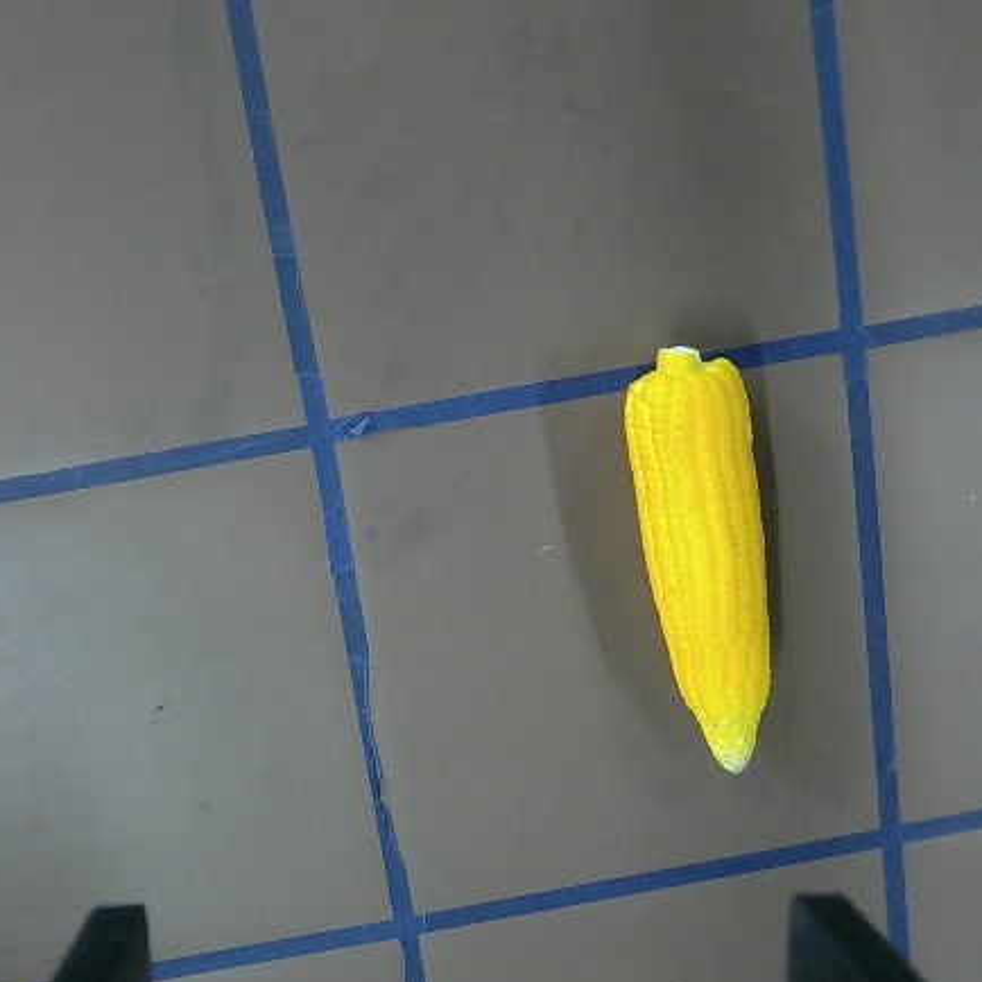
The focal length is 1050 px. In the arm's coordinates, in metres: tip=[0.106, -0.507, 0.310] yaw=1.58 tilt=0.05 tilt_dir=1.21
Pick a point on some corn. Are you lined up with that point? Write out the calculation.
Corn: at (688, 428)
Going straight down, the gripper lands at: (381, 587)
Gap right in the image ≈ 0.124 m
Gap up in the image ≈ 0.069 m
Image right, in the arm's axes = (cos(yaw), sin(yaw)) = (cos(1.58), sin(1.58)) = (-0.009, 1.000)
Image up, in the arm's axes = (-sin(yaw), cos(yaw)) = (-1.000, -0.009)
Move = gap right × image right + gap up × image up = 0.124 × (-0.009, 1.000) + 0.069 × (-1.000, -0.009) = (-0.070, 0.123) m
New position = tip + move = (0.106, -0.507) + (-0.070, 0.123) = (0.036, -0.384) m
Distance to move = √((-0.070)² + 0.123²) = 0.142 m
Lined up (within 0.02 m)? 0.142 ≥ 0.02, so no
